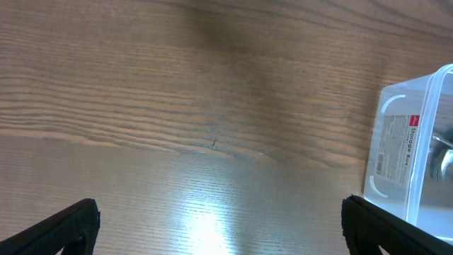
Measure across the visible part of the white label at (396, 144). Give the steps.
Actual size ≈ 7.8 cm
Opposite edges: (391, 180), (402, 115)
Size in pixels = √((402 − 391)² + (180 − 115)²) = 66 px
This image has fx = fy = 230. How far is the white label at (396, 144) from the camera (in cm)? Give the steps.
Distance = focal length × actual size ÷ size in pixels = 230 × 7.8 ÷ 66 = 27.2 cm
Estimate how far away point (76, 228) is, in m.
0.08
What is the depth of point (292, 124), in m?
0.32
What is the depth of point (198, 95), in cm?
31.3
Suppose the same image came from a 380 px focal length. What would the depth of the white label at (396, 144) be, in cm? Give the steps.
Distance = focal length × actual size ÷ size in pixels = 380 × 7.8 ÷ 66 = 44.9 cm
